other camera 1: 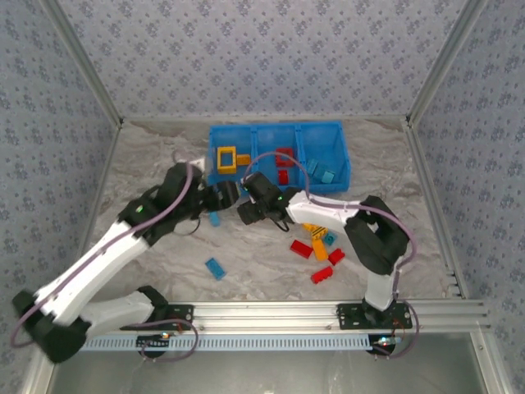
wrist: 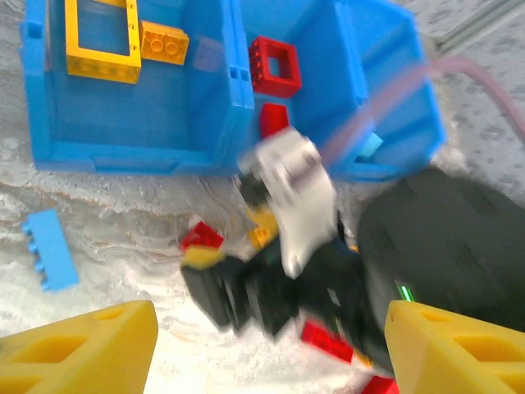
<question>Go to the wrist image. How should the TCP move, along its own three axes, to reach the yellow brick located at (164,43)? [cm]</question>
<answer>11.7 cm to the left / 7.3 cm up / 31.8 cm forward</answer>
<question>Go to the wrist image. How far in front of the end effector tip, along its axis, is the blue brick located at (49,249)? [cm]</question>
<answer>about 13.5 cm</answer>
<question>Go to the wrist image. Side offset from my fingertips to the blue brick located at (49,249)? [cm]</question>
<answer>17.1 cm to the left</answer>
